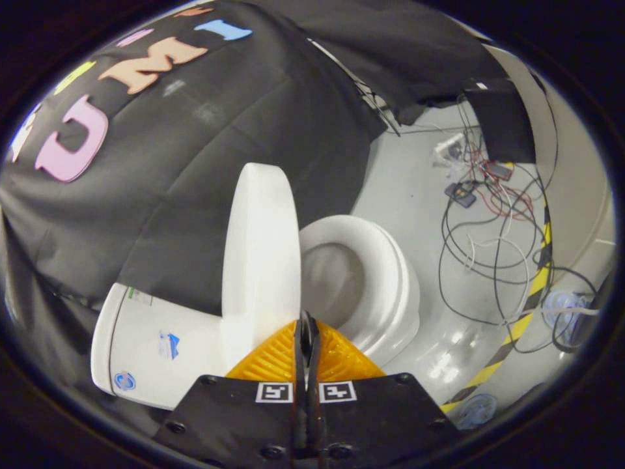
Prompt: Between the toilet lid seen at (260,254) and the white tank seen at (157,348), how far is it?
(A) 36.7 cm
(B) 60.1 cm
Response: (A) 36.7 cm

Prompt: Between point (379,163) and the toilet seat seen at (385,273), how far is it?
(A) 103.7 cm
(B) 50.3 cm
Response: (A) 103.7 cm

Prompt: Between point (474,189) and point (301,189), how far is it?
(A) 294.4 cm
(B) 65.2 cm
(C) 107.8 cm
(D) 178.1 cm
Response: (B) 65.2 cm

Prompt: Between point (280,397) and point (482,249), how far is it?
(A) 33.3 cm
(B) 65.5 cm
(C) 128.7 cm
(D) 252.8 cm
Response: (B) 65.5 cm

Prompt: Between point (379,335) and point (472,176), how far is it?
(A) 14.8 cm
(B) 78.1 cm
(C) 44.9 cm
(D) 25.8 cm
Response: (B) 78.1 cm

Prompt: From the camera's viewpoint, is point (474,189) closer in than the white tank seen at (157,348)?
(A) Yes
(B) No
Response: (B) No

